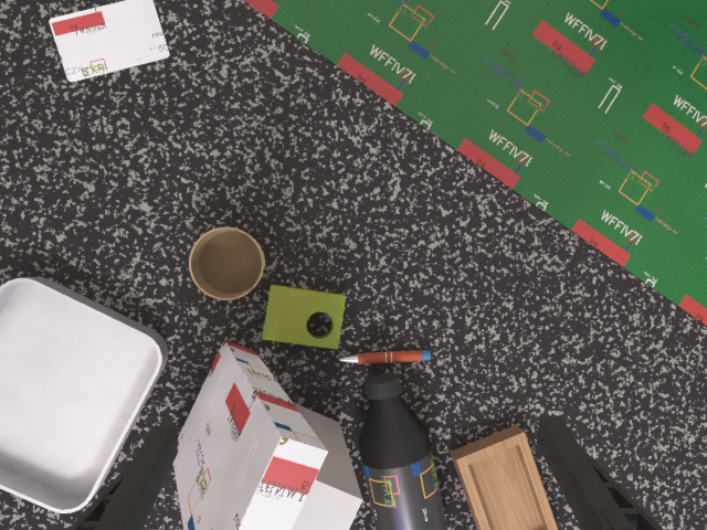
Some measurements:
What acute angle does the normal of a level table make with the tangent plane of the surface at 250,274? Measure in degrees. 90
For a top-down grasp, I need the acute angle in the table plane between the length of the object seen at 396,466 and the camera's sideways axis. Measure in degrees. 79
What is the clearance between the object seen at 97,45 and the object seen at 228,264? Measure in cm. 15.4
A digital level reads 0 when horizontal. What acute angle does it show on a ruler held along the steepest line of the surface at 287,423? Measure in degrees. 90
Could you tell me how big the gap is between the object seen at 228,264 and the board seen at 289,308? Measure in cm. 1.0
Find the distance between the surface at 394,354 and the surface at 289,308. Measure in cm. 10.2
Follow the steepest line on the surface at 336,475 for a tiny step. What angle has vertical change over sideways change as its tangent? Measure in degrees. 90
